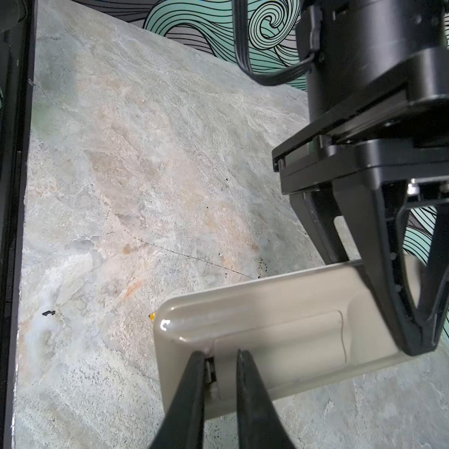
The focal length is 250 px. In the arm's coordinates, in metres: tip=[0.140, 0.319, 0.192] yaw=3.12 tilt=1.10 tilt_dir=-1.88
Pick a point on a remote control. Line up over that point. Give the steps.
Remote control: pixel (278, 323)
Spot straight below the gripper: (217, 365)
Error right in the image ≈ 0.021 m
Error up in the image ≈ 0.013 m
Image right, in the arm's axes = (cos(yaw), sin(yaw)) = (cos(3.12), sin(3.12)) = (-1.000, 0.022)
Image up, in the arm's axes = (-sin(yaw), cos(yaw)) = (-0.022, -1.000)
Move = error right * image right + error up * image up = 0.021 * (-1.000, 0.022) + 0.013 * (-0.022, -1.000) = (-0.021, -0.013) m
New position = tip + move = (0.140, 0.319) + (-0.021, -0.013) = (0.119, 0.306) m
Distance to move = sqrt((-0.021)^2 + (-0.013)^2) = 0.025 m
Already lined up (within 0.02 m)? 0.025 >= 0.02, so no
